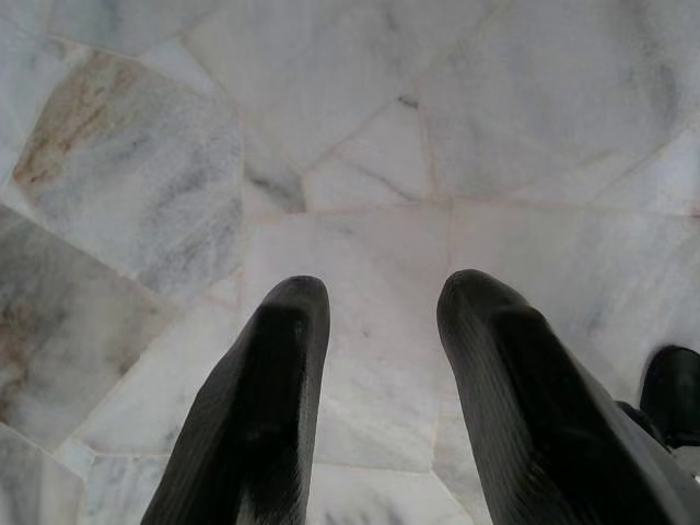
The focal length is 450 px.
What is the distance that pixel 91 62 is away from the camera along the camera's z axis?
0.759 metres

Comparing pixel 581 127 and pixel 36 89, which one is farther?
pixel 36 89

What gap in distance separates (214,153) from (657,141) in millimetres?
657

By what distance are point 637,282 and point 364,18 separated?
0.561m

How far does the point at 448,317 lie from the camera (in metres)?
0.096

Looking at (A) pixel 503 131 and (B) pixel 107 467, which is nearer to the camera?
(A) pixel 503 131

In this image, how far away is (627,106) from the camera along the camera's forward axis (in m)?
0.641

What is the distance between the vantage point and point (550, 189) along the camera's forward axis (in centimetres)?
64.8

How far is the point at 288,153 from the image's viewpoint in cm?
69.6

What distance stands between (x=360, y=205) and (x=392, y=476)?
0.410 metres

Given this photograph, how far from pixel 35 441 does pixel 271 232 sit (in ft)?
1.823

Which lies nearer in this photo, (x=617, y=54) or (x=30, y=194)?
(x=617, y=54)

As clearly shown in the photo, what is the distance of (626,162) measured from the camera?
0.637 metres

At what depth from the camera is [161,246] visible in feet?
2.370

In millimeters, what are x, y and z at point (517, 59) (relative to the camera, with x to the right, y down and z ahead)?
(244, -300, 661)

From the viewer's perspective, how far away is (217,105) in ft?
2.347

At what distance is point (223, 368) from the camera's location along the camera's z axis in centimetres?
6.9

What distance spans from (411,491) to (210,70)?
725 mm

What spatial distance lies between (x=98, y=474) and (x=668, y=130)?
1.036 meters

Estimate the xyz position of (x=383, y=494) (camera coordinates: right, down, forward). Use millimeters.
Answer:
(46, 350, 675)

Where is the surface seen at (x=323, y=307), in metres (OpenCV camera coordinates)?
(-0.006, 0.010, 0.095)
